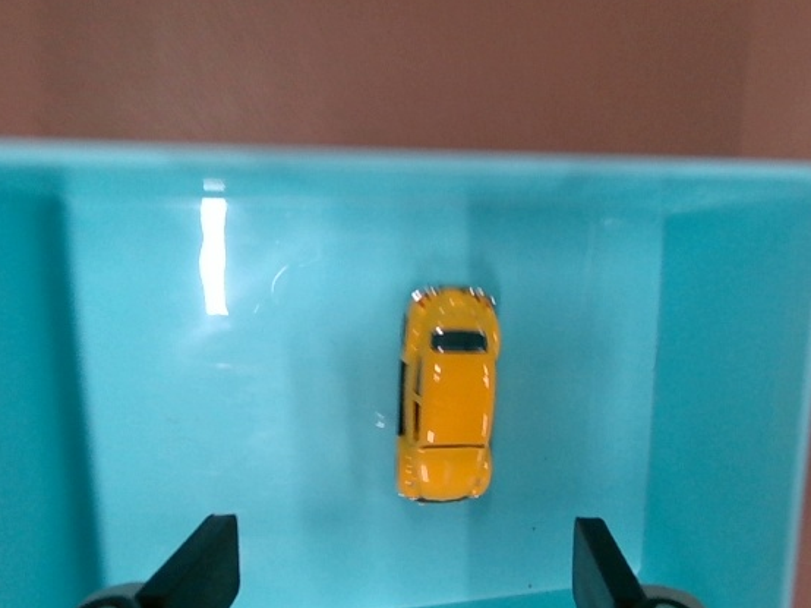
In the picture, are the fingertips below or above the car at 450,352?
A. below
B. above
A.
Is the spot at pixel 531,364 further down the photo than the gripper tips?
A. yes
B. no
B.
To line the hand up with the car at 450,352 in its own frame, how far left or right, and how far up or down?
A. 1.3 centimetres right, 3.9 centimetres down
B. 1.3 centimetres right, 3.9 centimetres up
B.
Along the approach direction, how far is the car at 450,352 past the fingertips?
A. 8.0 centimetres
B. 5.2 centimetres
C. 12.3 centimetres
A.
